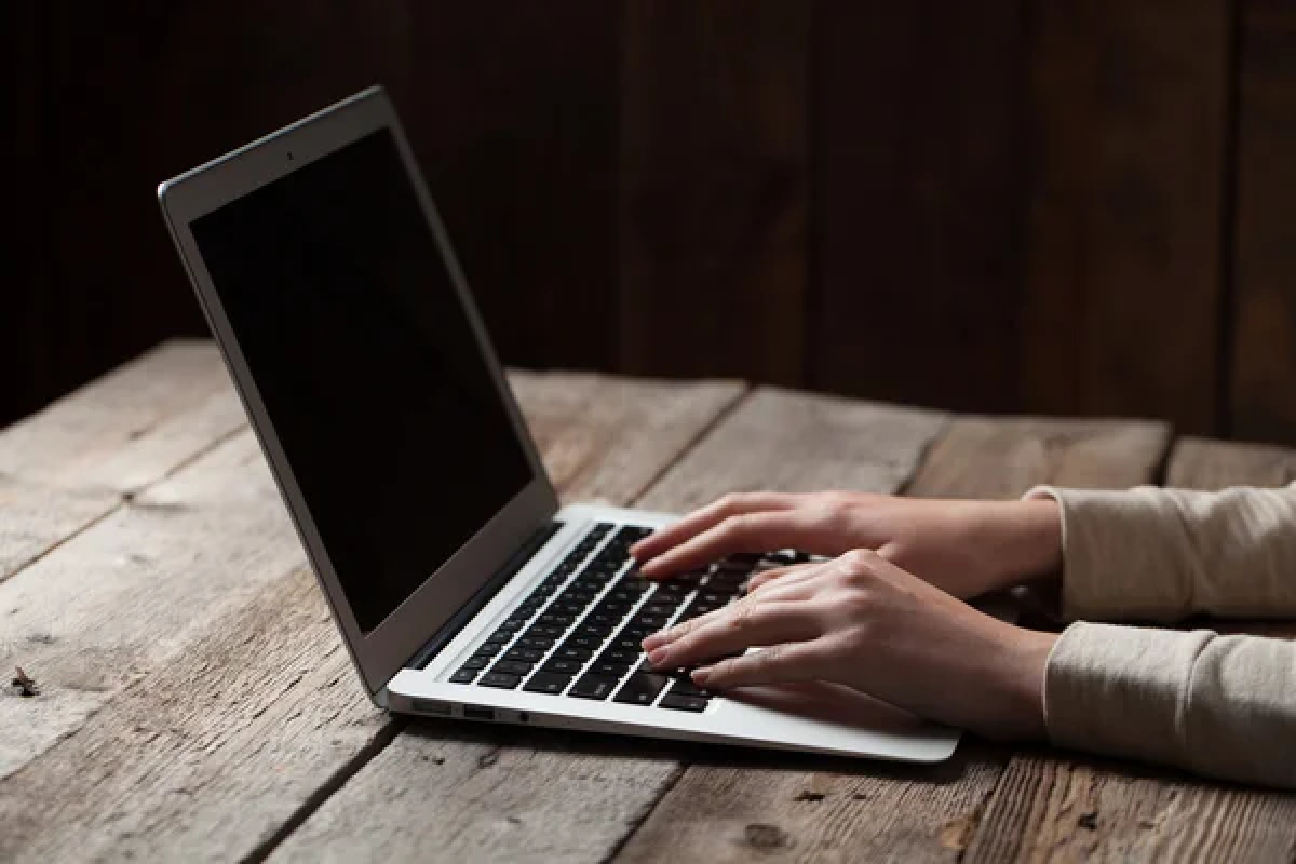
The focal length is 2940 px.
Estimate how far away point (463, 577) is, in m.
1.225
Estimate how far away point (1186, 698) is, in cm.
108.5
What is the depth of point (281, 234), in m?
1.189
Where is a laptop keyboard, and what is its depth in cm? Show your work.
Position in the image: (605, 627)
Edge pixels: (450, 679), (800, 558)
Apparent size = √((800 − 450)² + (679 − 558)²) = 370 px
Physical size ≈ 15.0 cm
Distance from the camera = focal length × physical size ÷ apparent size = 2940 × 15.0 ÷ 370 = 119.2 cm
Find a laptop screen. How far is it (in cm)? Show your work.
Position in the image: (366, 368)
Edge pixels: (301, 169), (430, 571)
Apparent size = √((430 − 301)² + (571 − 169)²) = 422 px
Physical size ≈ 17.4 cm
Distance from the camera = focal length × physical size ÷ apparent size = 2940 × 17.4 ÷ 422 = 121.2 cm
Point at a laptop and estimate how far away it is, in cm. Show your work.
Position in the image: (450, 465)
Edge pixels: (197, 173), (878, 757)
Apparent size = √((878 − 197)² + (757 − 173)²) = 897 px
Physical size ≈ 36.4 cm
Distance from the camera = focal length × physical size ÷ apparent size = 2940 × 36.4 ÷ 897 = 119.3 cm
